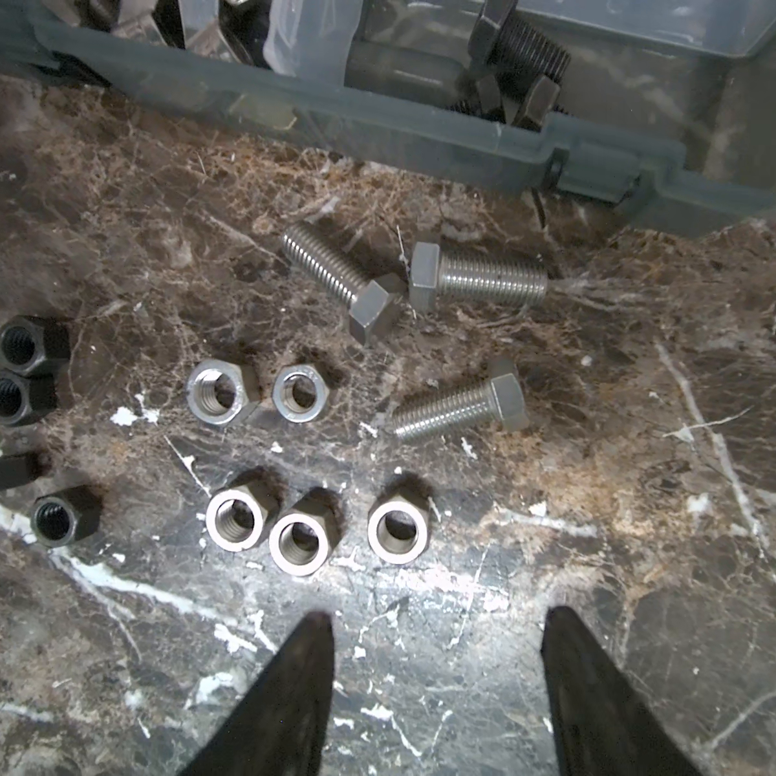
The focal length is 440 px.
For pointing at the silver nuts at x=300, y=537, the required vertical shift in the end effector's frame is down.
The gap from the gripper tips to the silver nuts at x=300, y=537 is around 4.2 inches.
